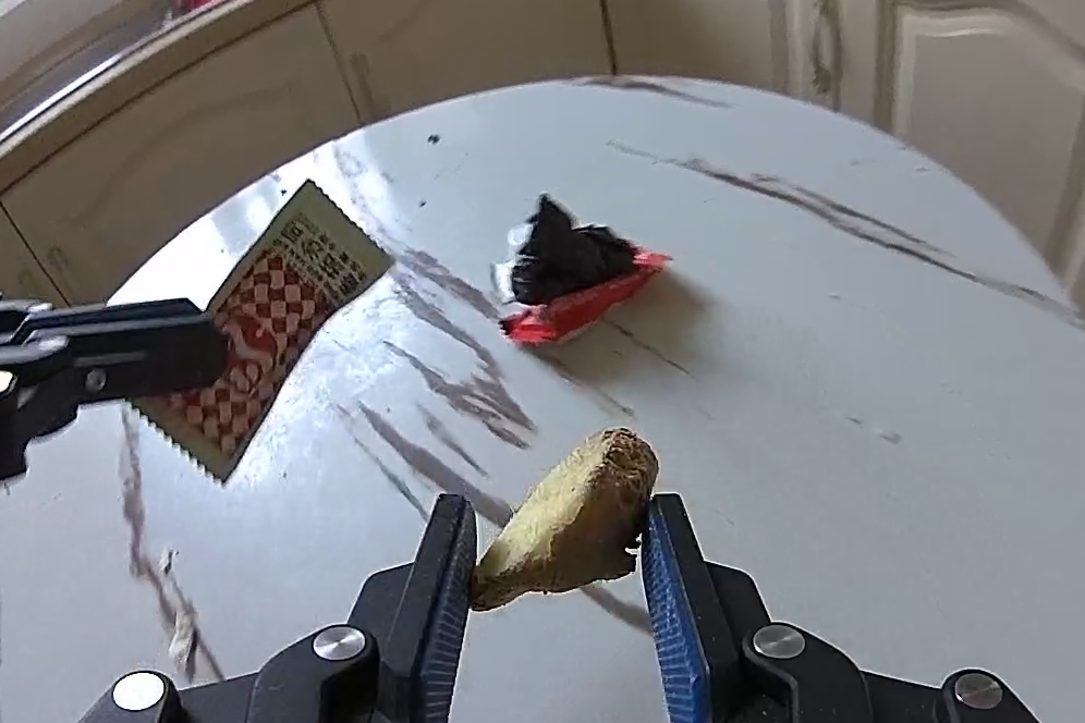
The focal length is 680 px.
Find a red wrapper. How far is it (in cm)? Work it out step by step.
Position in the image: (555, 321)
Endpoints: (511, 339), (669, 258)
Size in pixels = √((669 − 511)² + (339 − 258)²) = 178 px
Physical size ≈ 7.5 cm
Depth = focal length × physical size / size in pixels = 680 × 7.5 / 178 = 28.7 cm
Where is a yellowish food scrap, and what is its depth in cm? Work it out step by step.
Position in the image: (572, 532)
Endpoints: (526, 499), (623, 574)
Size in pixels = √((623 − 526)² + (574 − 499)²) = 123 px
Physical size ≈ 2.3 cm
Depth = focal length × physical size / size in pixels = 680 × 2.3 / 123 = 12.7 cm
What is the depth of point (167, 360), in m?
0.152
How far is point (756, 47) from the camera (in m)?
0.806
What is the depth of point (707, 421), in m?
0.238
